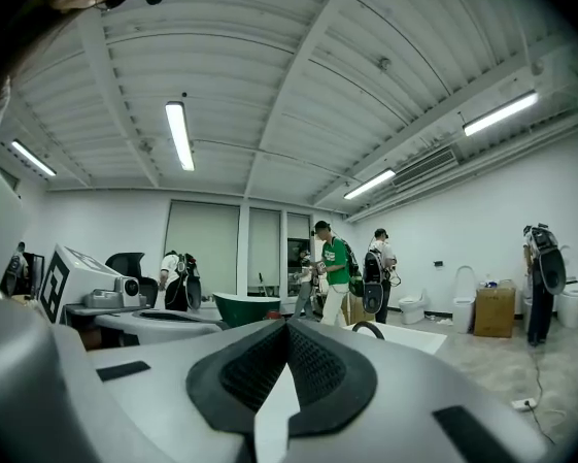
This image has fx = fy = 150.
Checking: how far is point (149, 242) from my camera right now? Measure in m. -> About 2.63 m.
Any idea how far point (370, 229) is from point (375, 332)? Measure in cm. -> About 422 cm.
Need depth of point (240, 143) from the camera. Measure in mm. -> About 2210 mm.
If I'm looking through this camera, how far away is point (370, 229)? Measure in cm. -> About 414 cm.
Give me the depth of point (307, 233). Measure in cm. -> About 421 cm.
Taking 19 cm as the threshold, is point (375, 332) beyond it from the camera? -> Yes.
